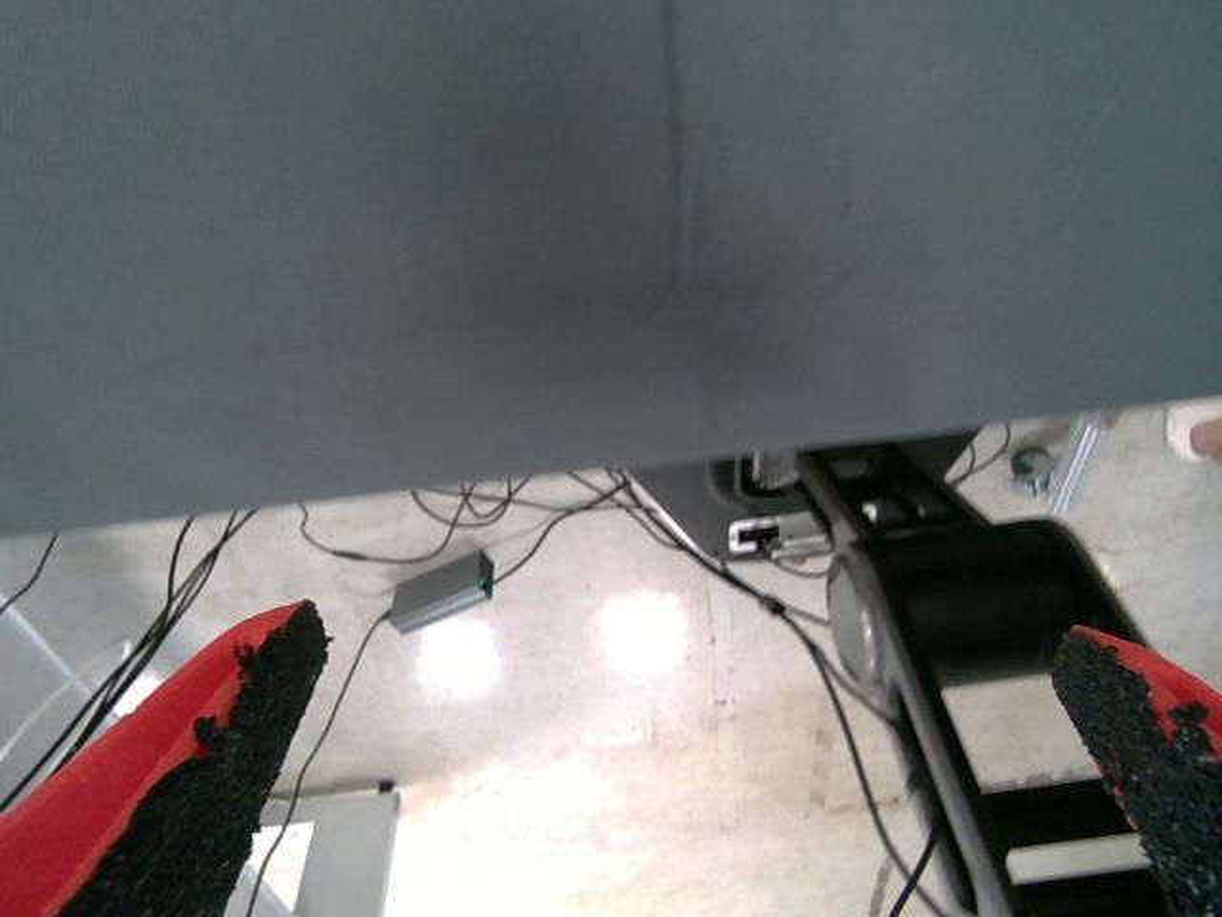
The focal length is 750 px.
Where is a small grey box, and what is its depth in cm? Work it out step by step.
Position in the image: (445, 595)
Opposite edges: (386, 616), (493, 570)
Size in the image = sqrt((493 - 386)^2 + (616 - 570)^2) = 116 px
Actual size: about 21.9 cm
Depth = focal length * actual size / size in the image = 750 * 21.9 / 116 = 141.6 cm
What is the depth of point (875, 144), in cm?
19.6
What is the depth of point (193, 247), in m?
0.196
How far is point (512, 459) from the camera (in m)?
0.249
